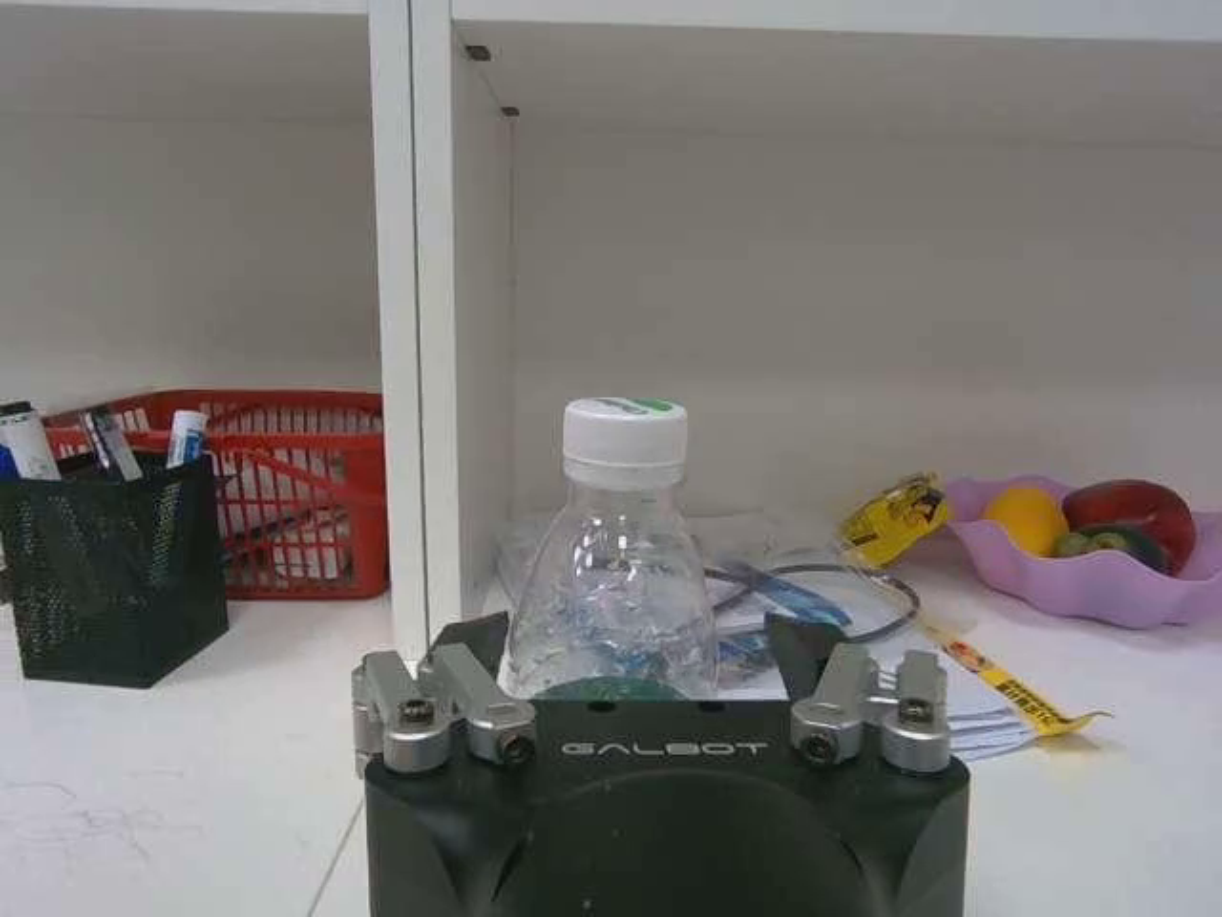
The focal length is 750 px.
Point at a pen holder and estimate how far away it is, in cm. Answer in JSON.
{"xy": [113, 566], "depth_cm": 36.9}
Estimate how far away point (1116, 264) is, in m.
0.592
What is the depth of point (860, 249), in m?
0.591
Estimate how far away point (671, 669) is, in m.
0.185
